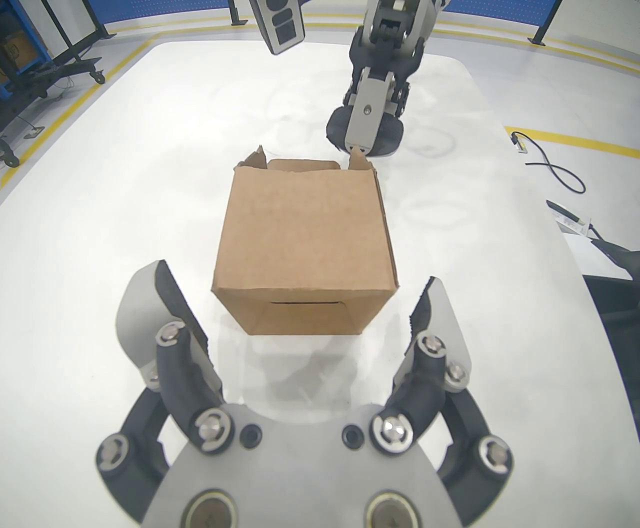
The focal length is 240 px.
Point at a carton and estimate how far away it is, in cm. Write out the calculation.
Pixel: (304, 250)
Edge pixels: (218, 247), (391, 247)
Apparent span = 391 - 218 = 173 px
Physical span ≈ 8.1 cm
Distance = focal length · physical span / apparent span = 240 · 8.1 / 173 = 11.2 cm
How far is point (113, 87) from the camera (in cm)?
35.6
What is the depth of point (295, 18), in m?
0.181
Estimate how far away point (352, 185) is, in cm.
13.2
